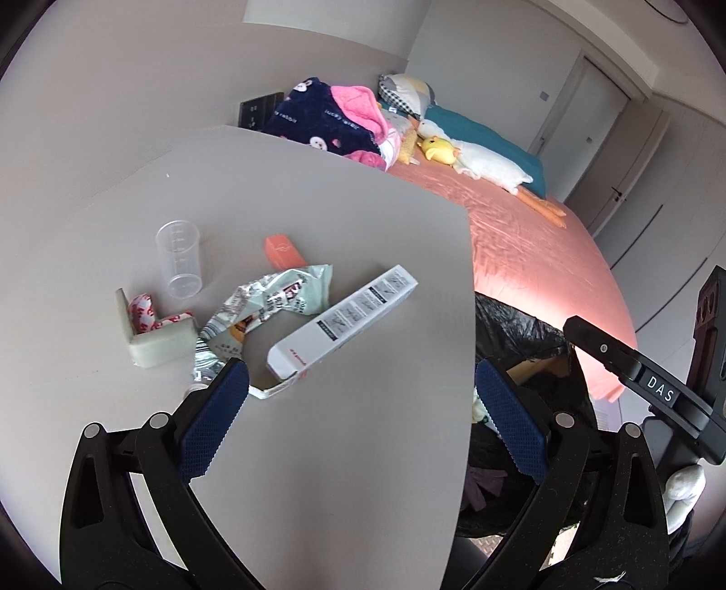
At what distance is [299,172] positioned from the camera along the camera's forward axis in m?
0.368

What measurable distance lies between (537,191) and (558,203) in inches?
18.57

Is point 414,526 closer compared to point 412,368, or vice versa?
point 414,526

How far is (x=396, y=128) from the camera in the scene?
4.169 feet

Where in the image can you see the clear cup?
(178,259)

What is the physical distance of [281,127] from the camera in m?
0.527

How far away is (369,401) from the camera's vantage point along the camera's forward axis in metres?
0.196

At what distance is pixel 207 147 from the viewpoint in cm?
35.9

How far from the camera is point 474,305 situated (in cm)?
29.9

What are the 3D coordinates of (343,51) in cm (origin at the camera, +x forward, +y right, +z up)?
(73.0, -7.6, 85.3)

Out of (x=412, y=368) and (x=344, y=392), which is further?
(x=412, y=368)

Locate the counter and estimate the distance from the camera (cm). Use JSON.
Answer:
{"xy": [318, 227], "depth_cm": 30.3}

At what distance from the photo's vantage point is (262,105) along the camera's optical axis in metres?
0.503

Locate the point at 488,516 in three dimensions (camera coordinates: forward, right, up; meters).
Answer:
(0.352, 0.229, -0.419)

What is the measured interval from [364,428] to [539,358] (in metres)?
0.479

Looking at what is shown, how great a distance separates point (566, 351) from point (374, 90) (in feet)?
5.637

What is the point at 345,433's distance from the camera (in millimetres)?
176

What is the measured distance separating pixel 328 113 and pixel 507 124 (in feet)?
8.953
